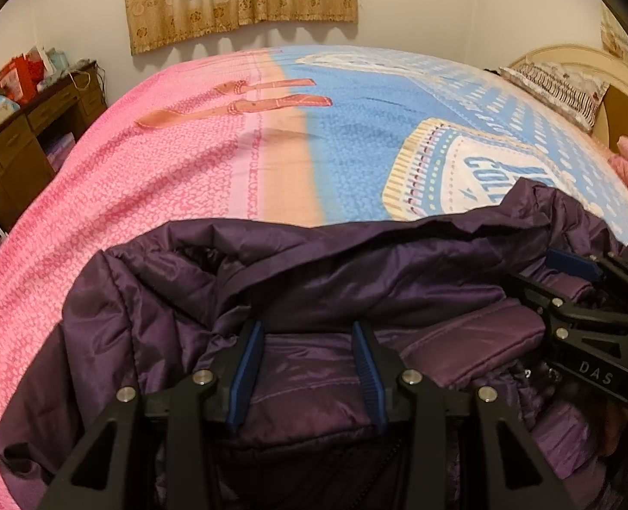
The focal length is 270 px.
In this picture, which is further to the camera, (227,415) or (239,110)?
(239,110)

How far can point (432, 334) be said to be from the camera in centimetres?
10.9

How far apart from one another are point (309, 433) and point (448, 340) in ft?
0.233

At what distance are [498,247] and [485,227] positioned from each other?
0.056ft

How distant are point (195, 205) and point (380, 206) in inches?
5.48

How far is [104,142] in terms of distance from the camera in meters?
0.243

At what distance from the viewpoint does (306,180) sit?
0.205m

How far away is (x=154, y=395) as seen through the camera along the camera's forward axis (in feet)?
0.216

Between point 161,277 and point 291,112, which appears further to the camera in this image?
point 291,112

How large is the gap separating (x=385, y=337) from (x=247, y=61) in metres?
0.712

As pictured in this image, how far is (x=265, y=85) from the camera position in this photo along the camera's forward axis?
364 millimetres

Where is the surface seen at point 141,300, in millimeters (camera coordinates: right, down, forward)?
(-77, 20, 98)

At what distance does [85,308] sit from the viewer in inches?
3.37

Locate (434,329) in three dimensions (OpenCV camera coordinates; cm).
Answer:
(5.7, 3.5, 11.2)

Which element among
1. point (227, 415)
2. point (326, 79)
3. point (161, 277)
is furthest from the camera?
point (326, 79)

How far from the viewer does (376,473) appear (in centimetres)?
7.1

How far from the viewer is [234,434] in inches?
2.42

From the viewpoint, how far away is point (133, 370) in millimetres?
83

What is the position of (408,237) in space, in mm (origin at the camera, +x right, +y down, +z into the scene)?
(46, -8, 121)

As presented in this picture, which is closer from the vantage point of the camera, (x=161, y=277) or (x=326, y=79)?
(x=161, y=277)

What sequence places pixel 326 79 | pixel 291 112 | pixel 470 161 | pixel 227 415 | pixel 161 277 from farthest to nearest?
1. pixel 326 79
2. pixel 291 112
3. pixel 470 161
4. pixel 161 277
5. pixel 227 415

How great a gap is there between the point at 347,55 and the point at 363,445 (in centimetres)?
80.1

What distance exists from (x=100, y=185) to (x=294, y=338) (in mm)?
246
